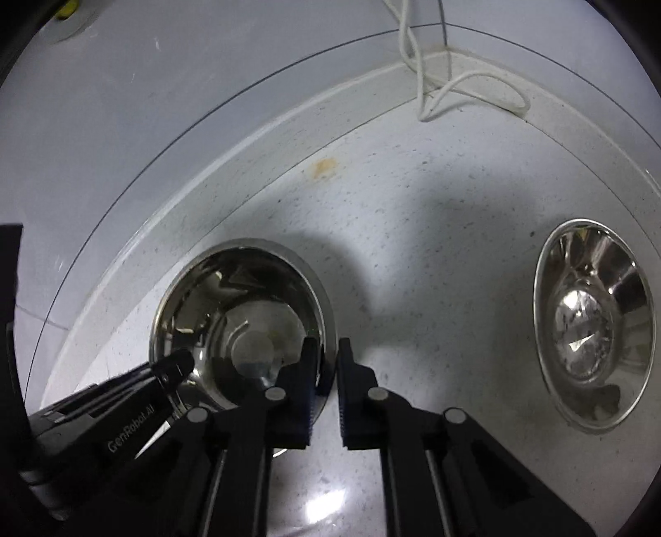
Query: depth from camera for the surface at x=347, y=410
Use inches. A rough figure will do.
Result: It's about 3 in away.
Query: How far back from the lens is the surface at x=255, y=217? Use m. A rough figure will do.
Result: Maybe 0.21 m.
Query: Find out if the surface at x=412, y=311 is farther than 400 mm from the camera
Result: No
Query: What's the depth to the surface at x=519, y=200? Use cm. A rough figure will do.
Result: It's roughly 15 cm from the lens.
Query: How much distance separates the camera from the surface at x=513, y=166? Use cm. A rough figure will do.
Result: Depth: 16 cm.
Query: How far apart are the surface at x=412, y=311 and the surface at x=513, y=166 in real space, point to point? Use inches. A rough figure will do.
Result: Approximately 6 in.
